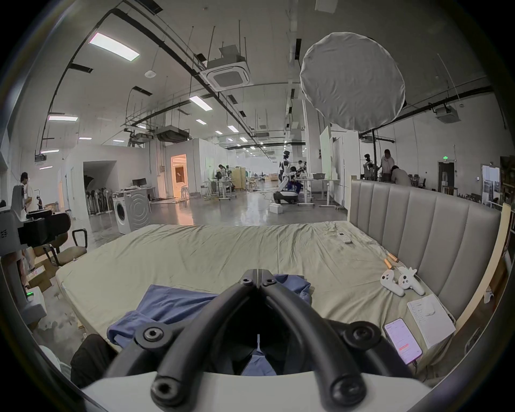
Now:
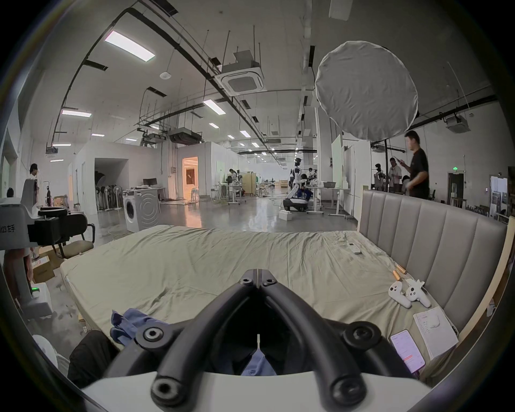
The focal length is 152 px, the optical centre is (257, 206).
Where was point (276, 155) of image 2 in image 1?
[265, 149]
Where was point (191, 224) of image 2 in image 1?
[183, 222]
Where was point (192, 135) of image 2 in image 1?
[180, 133]
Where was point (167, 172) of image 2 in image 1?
[156, 171]
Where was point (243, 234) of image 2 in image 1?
[233, 229]
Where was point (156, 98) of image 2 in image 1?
[142, 98]
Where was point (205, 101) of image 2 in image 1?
[191, 98]
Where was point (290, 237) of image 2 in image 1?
[280, 229]
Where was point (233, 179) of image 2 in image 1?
[223, 175]
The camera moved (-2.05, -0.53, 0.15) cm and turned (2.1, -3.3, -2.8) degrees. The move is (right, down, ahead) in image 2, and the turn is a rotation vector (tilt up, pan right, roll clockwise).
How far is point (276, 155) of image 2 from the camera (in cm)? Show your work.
Same point in image 1: (265, 149)
Lens distortion: small
With the camera's turn undone = (265, 149) rotated by (-2.1, 3.3, 2.8) degrees = (276, 156)
Shift in y = 156 - 155 = 1 px, too small to triangulate
Depth by eye ≈ 761.8 cm
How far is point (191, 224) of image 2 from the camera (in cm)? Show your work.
Same point in image 1: (183, 222)
Lens distortion: too large to triangulate
Depth by eye ≈ 329.6 cm
